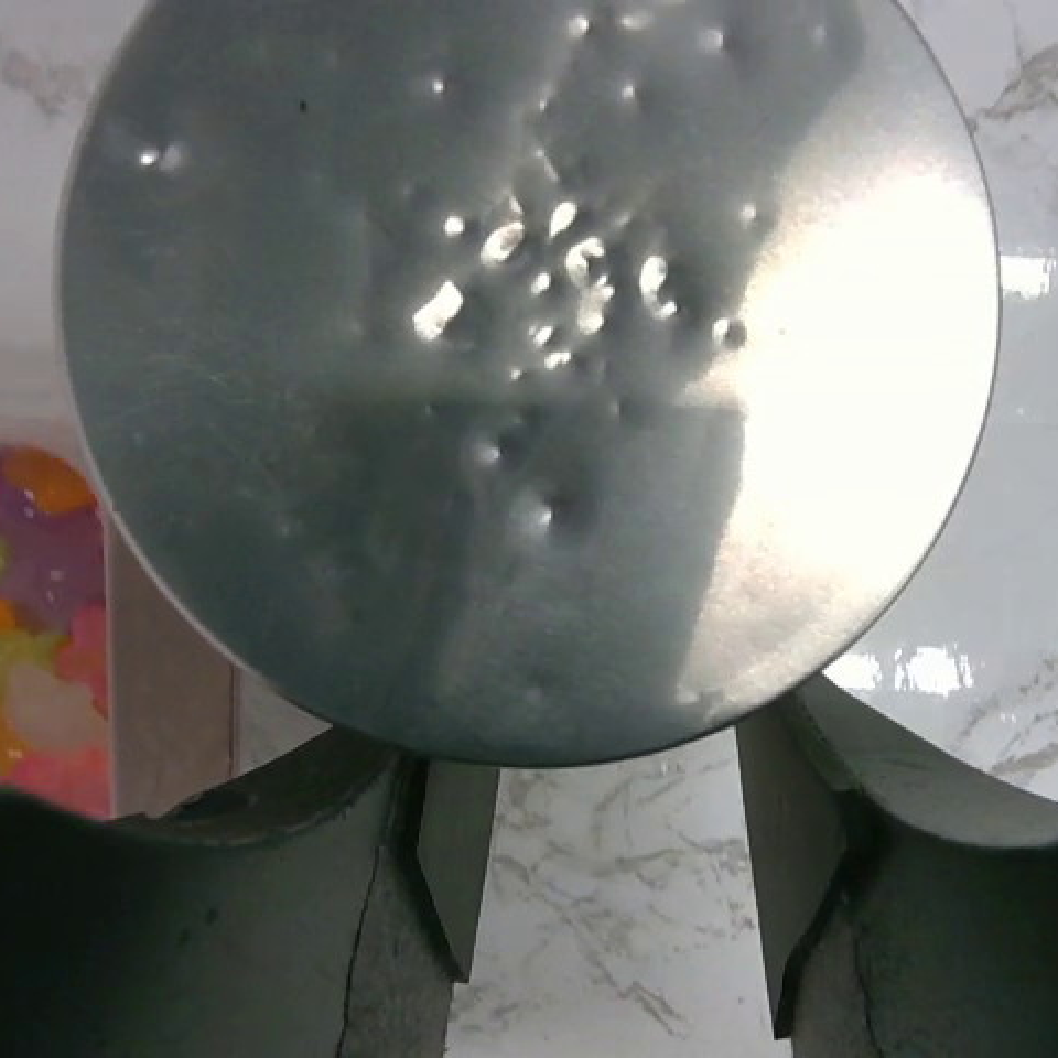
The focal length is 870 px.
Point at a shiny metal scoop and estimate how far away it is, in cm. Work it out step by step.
Position in the image: (534, 347)
Edges: (71, 382), (990, 382)
Apparent size = 990 - 71 = 919 px
Actual size ≈ 7.9 cm
Depth = focal length · actual size / apparent size = 870 · 7.9 / 919 = 7.5 cm
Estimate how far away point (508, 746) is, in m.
0.077
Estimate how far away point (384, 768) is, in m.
0.084
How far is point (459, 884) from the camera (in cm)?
10.6
